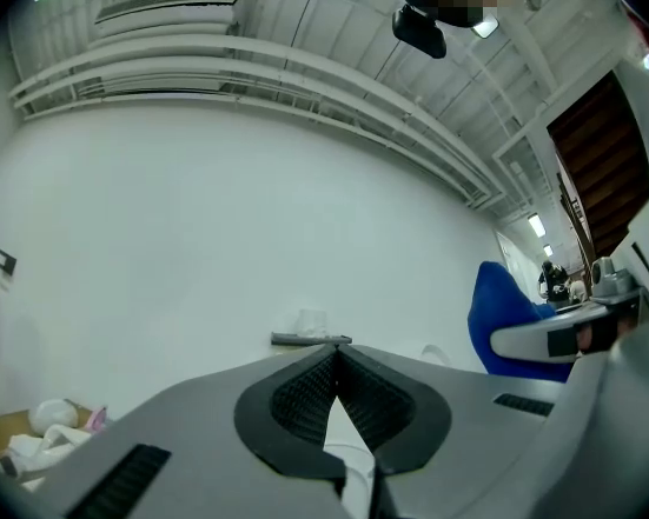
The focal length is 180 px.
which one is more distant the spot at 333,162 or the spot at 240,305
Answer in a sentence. The spot at 333,162 is more distant.
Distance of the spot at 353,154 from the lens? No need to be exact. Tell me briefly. Depth: 142 centimetres.
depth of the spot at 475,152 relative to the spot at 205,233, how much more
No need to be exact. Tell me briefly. By about 93 centimetres.
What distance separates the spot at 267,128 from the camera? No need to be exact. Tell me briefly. Roughly 119 centimetres from the viewpoint.
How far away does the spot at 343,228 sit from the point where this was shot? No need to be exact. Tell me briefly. Looks like 103 centimetres.
